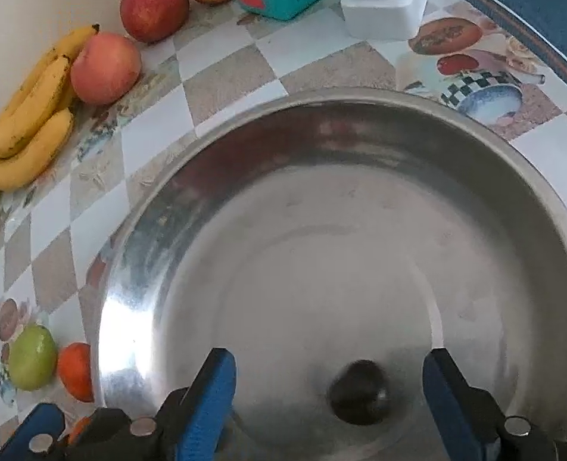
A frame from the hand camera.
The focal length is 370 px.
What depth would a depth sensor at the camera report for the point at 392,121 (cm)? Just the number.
16.5
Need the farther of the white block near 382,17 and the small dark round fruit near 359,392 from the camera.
white block
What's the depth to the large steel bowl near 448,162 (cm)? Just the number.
15.7
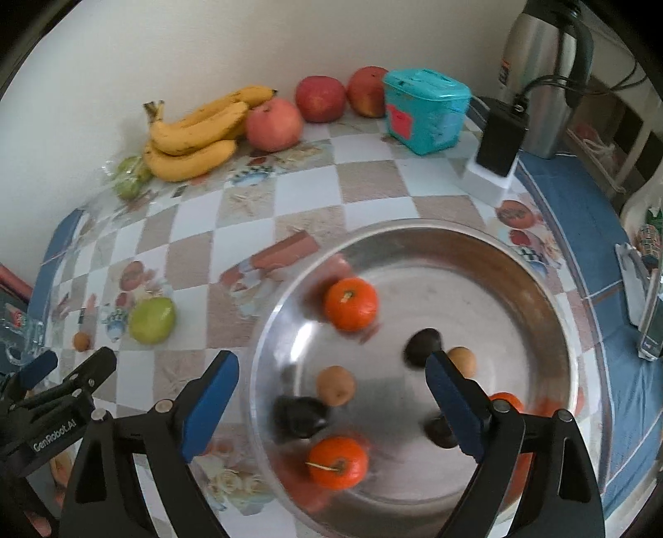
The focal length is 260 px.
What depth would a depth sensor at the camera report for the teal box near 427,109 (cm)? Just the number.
19.7
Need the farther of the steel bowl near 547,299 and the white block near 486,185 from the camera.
white block
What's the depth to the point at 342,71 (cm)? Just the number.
29.4
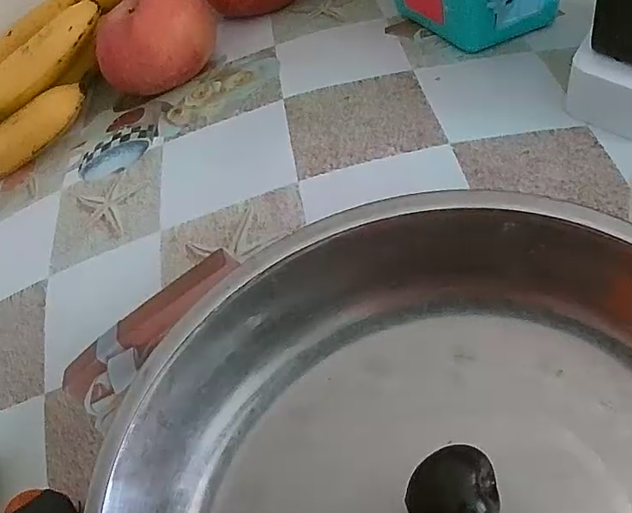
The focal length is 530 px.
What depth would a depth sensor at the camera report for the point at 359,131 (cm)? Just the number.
24.0
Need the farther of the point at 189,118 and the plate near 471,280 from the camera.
point at 189,118
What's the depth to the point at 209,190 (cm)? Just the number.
24.4
